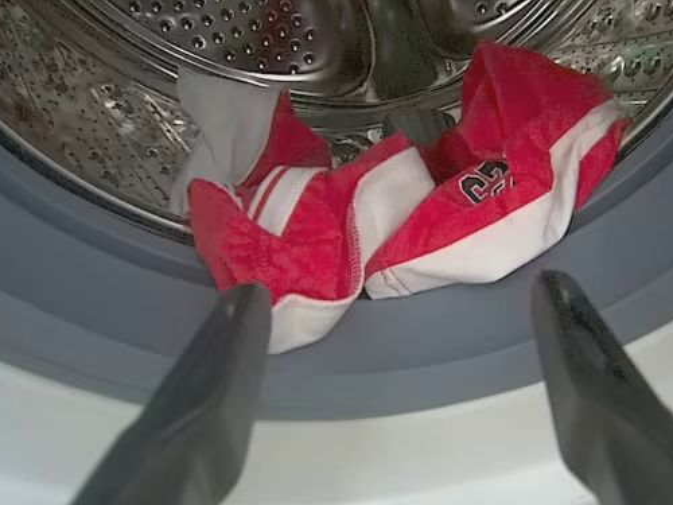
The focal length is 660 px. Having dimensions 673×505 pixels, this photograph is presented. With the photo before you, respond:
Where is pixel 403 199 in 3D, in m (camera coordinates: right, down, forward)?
(0.028, -0.022, 0.283)

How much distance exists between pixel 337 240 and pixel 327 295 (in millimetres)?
26

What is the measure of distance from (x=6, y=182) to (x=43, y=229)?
0.02 metres

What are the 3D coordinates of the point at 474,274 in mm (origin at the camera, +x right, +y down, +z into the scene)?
(54, 9, 261)

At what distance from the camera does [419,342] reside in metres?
0.26

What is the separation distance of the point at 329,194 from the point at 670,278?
0.452 ft

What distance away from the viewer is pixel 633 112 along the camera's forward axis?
27.4cm

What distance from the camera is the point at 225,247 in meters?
0.26

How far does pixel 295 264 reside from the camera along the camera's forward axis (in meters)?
0.25

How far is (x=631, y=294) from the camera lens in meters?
0.23

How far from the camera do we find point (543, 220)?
0.26 meters

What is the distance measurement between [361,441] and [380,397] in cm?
1.8

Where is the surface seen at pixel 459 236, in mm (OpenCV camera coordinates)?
(48, -6, 260)

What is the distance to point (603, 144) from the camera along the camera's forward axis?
270 mm

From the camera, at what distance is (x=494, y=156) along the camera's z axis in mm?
284

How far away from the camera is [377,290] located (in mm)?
267
